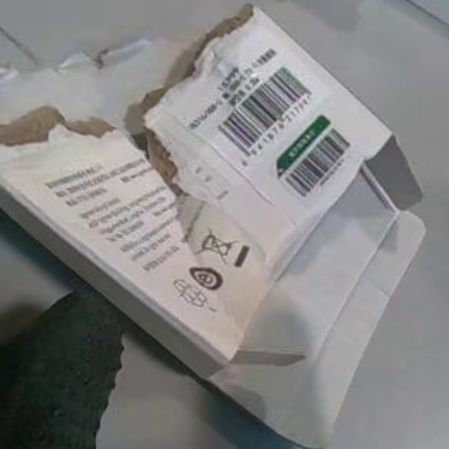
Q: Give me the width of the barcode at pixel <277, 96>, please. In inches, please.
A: 0.4
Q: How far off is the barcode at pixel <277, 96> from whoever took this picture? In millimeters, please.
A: 167
